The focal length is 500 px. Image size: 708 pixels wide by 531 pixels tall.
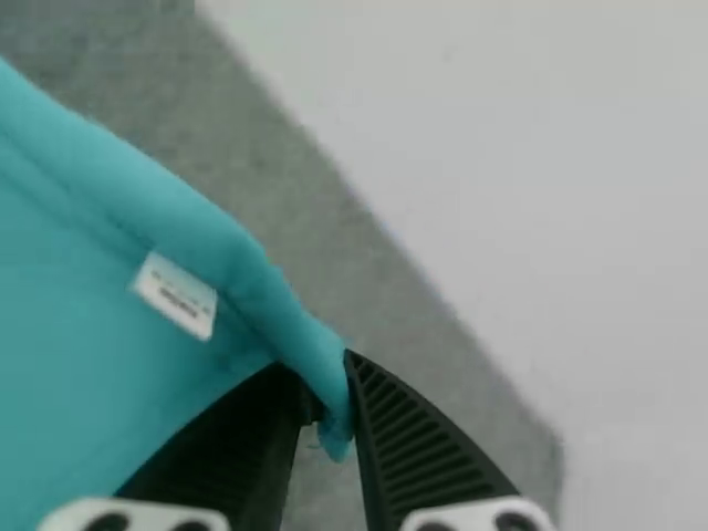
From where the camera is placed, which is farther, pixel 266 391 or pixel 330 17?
pixel 330 17

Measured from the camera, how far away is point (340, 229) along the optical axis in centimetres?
35.8

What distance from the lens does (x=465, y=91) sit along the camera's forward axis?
32.7cm

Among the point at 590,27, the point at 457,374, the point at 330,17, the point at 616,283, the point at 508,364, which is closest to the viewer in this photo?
the point at 590,27

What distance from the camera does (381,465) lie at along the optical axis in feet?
0.292

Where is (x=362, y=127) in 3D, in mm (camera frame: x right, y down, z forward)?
(-2, -101, 364)

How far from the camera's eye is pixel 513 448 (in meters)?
0.487

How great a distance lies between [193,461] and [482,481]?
4.9 cm

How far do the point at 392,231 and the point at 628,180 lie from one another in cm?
17.7

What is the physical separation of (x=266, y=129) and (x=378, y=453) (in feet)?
0.889

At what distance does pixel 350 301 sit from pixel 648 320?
0.244m

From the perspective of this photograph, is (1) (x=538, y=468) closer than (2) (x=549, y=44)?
No

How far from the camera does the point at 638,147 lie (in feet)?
1.024

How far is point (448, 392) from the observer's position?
0.424 m

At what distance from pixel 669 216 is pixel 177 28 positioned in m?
0.331

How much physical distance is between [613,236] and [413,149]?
0.517 ft

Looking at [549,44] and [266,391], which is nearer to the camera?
[266,391]

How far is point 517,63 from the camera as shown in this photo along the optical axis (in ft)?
0.997

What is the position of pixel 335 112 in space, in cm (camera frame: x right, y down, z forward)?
(-2.1, -11.2, 36.2)

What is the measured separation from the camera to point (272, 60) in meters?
0.349

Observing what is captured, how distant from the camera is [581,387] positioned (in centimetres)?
48.5

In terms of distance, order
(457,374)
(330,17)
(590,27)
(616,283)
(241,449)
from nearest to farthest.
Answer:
(241,449) → (590,27) → (330,17) → (616,283) → (457,374)

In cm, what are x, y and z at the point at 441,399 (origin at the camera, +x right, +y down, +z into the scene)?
(6.4, 11.1, 41.4)
